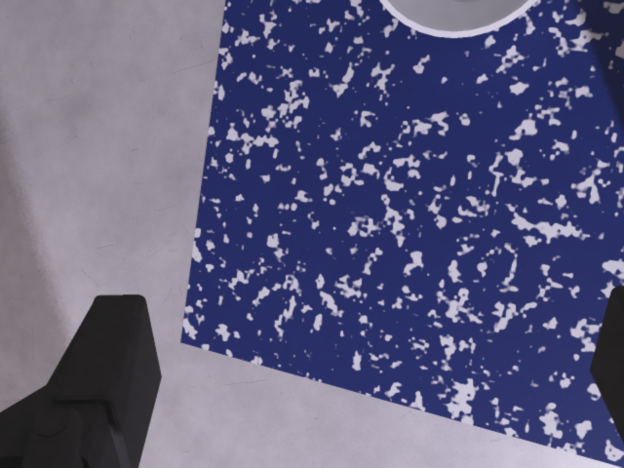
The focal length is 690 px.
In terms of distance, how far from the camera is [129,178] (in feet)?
1.475

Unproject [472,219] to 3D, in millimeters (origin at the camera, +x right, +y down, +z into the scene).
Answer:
(87, -8, 371)

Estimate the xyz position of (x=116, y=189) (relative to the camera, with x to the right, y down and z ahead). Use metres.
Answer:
(-0.129, -0.029, 0.454)

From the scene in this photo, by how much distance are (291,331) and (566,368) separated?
0.157 metres

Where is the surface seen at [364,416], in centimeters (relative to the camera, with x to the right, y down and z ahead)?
(3.1, 10.7, 40.2)

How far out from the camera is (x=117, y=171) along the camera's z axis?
45.3 cm

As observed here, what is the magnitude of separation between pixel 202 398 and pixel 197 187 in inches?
5.31

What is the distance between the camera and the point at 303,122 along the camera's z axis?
40.2 centimetres

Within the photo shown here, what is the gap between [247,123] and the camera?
1.363 feet

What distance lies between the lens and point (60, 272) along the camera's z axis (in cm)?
47.5

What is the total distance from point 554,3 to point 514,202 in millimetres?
103

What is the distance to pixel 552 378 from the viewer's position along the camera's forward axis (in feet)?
1.186

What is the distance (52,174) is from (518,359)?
1.068 feet

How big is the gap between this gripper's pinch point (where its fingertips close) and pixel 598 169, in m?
0.258

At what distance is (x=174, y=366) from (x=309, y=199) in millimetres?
145

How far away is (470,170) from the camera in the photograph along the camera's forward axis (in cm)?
36.9

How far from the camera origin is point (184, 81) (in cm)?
43.0

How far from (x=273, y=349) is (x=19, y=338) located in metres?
0.199

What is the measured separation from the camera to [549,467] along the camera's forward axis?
14.41 inches
